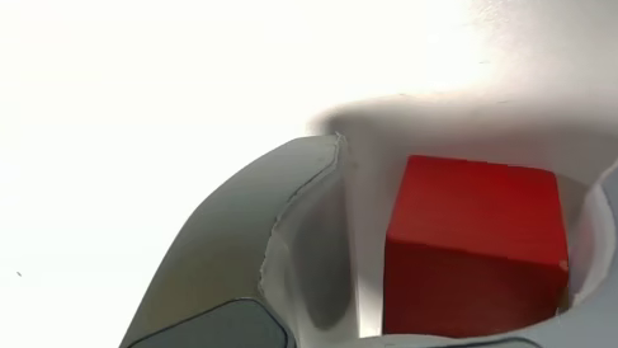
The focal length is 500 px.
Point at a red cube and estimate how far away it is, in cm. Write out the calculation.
Location: (476, 249)
Opposite edges: (386, 244), (566, 254)
Span in pixels = √((566 − 386)² + (254 − 244)²) = 180 px
Actual span ≈ 3.9 cm
Depth = focal length × actual span / span in pixels = 500 × 3.9 / 180 = 10.8 cm
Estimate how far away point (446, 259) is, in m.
0.11
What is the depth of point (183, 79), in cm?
15.1
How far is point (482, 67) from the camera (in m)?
0.12
